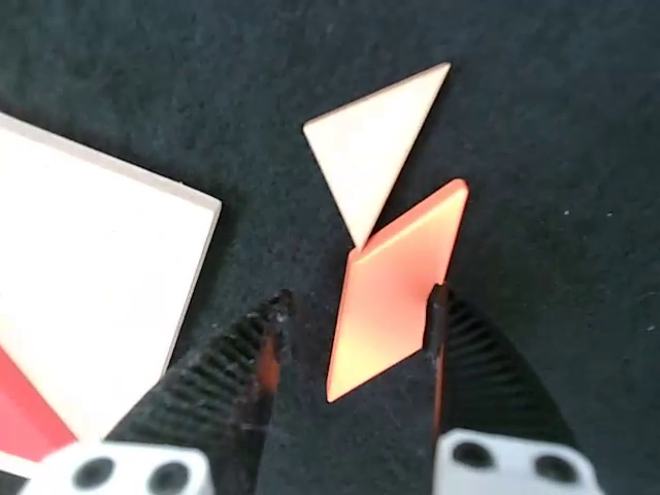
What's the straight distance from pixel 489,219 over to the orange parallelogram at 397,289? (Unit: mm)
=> Estimated: 32 mm.
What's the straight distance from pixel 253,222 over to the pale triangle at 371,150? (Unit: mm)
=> Estimated: 38 mm.
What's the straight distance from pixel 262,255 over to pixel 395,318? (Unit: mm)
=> Estimated: 43 mm.
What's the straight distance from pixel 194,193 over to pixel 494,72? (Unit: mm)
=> Estimated: 82 mm.
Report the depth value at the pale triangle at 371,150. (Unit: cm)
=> Close to 11.7 cm.
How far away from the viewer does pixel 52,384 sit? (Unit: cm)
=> It's roughly 15.0 cm from the lens.
